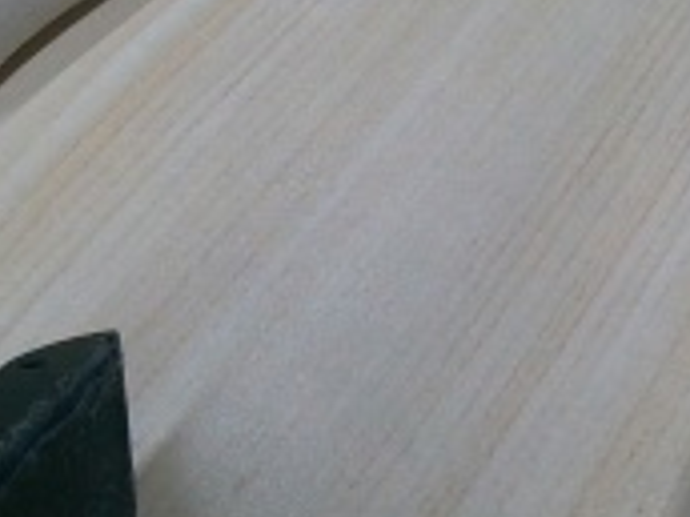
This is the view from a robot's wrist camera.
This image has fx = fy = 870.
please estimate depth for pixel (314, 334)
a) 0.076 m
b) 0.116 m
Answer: b)
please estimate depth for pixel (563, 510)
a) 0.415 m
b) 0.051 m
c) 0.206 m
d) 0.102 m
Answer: d)
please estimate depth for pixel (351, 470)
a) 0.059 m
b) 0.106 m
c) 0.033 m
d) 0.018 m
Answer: b)
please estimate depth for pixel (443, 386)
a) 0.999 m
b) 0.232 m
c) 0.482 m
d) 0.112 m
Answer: d)
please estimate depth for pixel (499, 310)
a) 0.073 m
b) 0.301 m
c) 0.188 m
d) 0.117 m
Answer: d)
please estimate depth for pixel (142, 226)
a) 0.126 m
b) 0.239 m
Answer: a)
